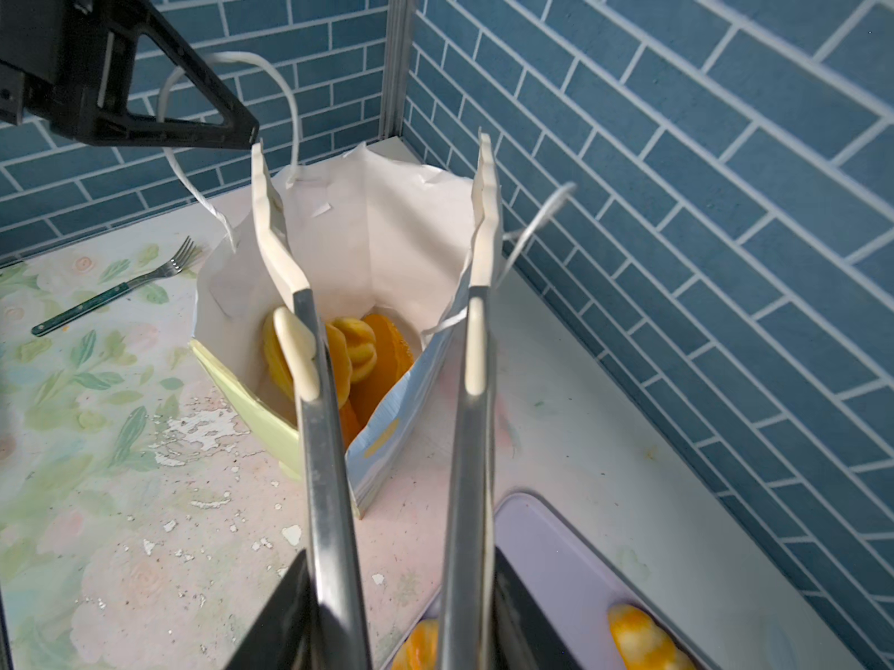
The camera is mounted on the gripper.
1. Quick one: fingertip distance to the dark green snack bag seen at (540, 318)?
I can't see the dark green snack bag here.
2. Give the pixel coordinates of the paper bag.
(399, 231)
